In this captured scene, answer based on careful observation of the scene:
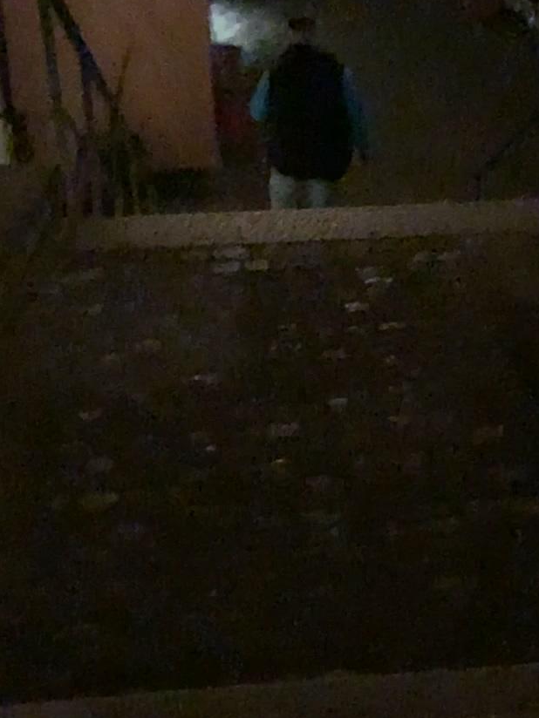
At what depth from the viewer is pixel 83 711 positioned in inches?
100.0

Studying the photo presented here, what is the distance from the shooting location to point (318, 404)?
3876 mm

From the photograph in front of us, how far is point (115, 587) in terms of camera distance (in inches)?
126

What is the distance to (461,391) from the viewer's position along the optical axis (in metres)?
3.88

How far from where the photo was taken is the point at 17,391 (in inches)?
159

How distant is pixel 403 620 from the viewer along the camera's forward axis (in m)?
3.02

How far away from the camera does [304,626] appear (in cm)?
304

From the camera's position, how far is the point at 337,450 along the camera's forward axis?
3.65m

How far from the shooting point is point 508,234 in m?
4.91
